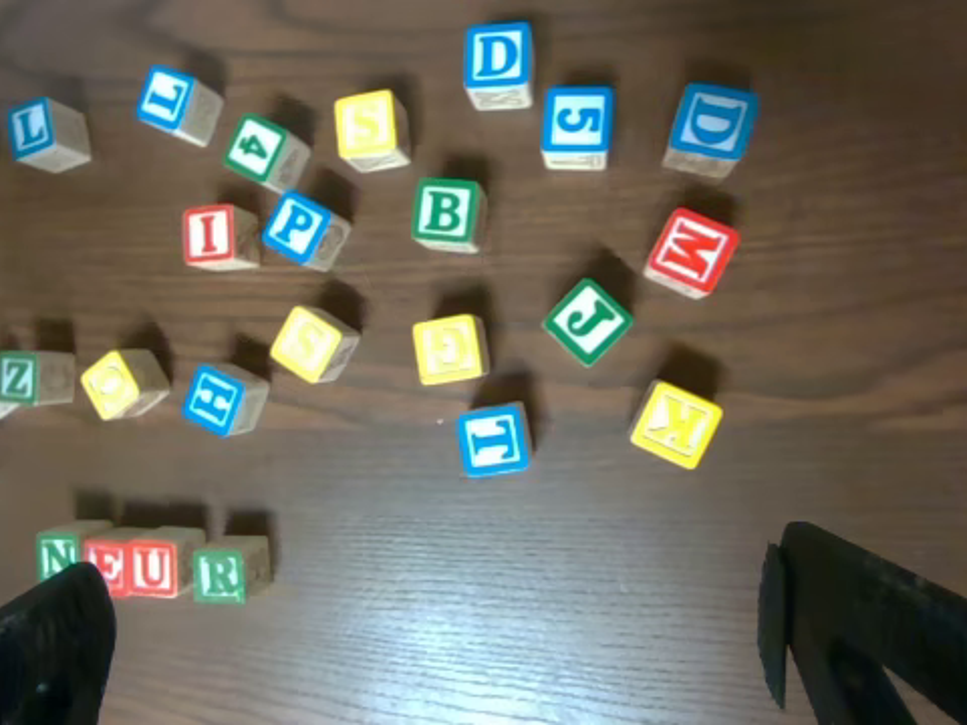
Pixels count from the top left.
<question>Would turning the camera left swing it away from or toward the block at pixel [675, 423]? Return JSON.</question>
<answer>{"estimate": "away from"}</answer>
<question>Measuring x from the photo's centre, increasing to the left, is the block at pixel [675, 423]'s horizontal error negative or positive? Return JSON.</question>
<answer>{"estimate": "negative"}</answer>
